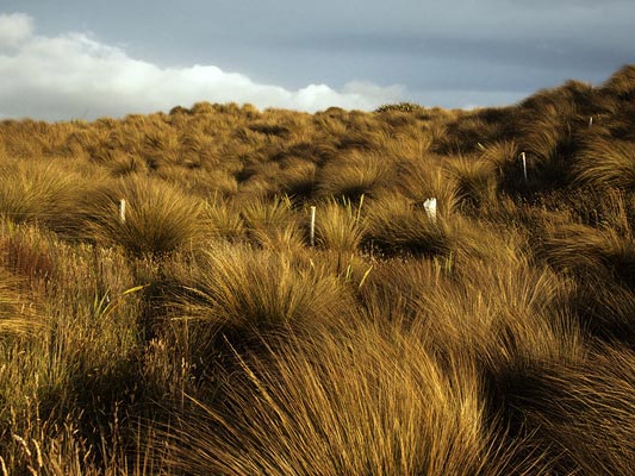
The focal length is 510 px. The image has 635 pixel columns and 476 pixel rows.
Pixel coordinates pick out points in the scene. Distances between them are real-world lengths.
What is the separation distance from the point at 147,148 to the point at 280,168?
202 inches

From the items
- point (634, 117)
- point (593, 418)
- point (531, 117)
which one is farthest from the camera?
point (531, 117)

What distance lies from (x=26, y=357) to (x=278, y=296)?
4.96 feet

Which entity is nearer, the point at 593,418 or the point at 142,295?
the point at 593,418

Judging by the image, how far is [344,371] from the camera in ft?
6.37

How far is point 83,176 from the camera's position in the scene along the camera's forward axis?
9.28 m

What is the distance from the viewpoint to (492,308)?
3.24 m

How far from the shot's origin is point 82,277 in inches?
141

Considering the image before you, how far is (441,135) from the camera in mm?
13124

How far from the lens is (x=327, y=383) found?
6.21ft

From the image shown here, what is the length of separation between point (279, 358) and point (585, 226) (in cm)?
487

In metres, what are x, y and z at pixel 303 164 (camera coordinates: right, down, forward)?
(-0.32, -1.65, 11.41)

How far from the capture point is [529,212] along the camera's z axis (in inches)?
275

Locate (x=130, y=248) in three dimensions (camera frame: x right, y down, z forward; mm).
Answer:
(-2028, 110, 5527)

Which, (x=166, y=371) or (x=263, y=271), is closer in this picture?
(x=166, y=371)

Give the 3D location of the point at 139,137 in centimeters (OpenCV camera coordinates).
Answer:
(-559, -317, 1605)

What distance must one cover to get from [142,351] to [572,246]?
4.43 meters

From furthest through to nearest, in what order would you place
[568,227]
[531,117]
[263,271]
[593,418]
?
1. [531,117]
2. [568,227]
3. [263,271]
4. [593,418]

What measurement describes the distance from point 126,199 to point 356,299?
143 inches

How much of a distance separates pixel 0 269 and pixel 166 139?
529 inches

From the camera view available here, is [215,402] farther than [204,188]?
No

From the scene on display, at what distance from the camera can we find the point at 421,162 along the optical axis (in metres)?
9.28

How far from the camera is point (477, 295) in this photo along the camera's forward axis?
3428 mm
